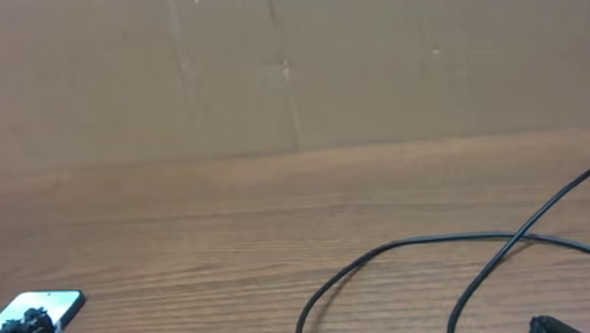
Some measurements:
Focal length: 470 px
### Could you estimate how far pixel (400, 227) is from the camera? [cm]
Approximately 44.5 centimetres.

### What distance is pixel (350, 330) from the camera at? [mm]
Looks like 340 millimetres.

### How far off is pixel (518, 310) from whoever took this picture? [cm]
Somewhere near 32.6 centimetres.

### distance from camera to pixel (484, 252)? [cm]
38.9 centimetres from the camera.

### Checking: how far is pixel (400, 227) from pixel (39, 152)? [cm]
approx 61.6 centimetres

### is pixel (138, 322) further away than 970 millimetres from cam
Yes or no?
no

